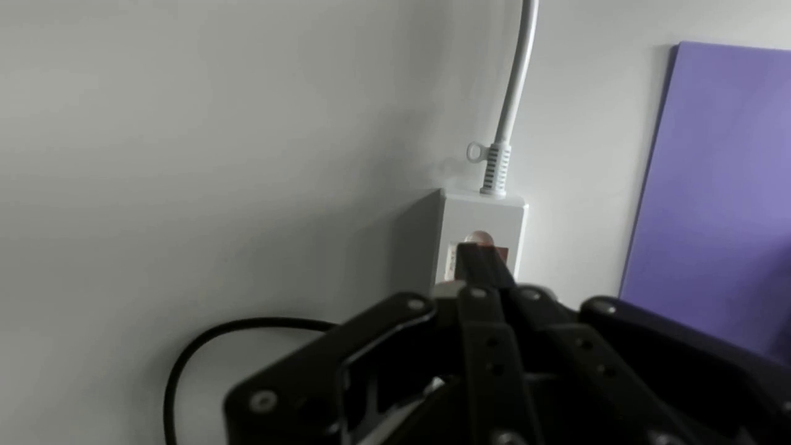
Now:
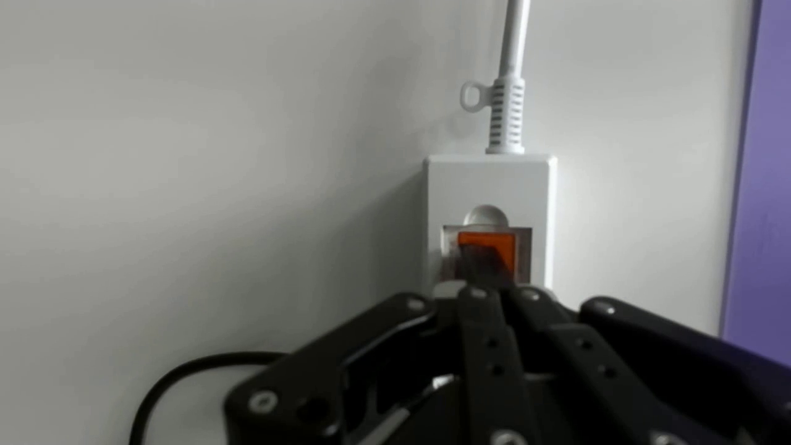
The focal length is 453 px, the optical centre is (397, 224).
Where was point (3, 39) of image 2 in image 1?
[80, 45]
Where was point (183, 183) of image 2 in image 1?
[237, 183]
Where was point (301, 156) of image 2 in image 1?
[339, 174]
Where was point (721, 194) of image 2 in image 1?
[624, 232]
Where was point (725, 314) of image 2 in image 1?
hidden
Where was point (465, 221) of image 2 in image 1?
[465, 239]
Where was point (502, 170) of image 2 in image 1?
[493, 209]
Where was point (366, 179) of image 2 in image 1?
[387, 196]
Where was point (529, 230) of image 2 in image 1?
[506, 249]
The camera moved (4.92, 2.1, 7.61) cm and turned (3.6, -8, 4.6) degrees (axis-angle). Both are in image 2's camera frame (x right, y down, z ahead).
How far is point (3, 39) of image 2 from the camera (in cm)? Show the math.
In image 1: (80, 45)
Lens distortion: small
Without the rotation = (80, 45) rotated by (-3.6, 8, -4.6) degrees = (161, 111)
Disparity in x = 161 - 3 = 158 px
Pixels from centre = 161 - 397 = -236 px
Depth = (focal length × move right - pixels from centre × move ahead) / disparity = (453 × 4.92 - (-236) × 7.61) / 158 = (2228.76 - (-1795.96)) / 158 = 4024.72 / 158 = 25.5 cm
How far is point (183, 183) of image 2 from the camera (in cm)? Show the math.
In image 1: (237, 183)
Lens distortion: small
Without the rotation = (237, 183) rotated by (-3.6, 8, -4.6) degrees = (304, 223)
Disparity in x = 304 - 183 = 121 px
Pixels from centre = 304 - 397 = -93 px
Depth = (focal length × move right - pixels from centre × move ahead) / disparity = (453 × 4.92 - (-93) × 7.61) / 121 = (2228.76 - (-707.73)) / 121 = 2936.49 / 121 = 24.3 cm
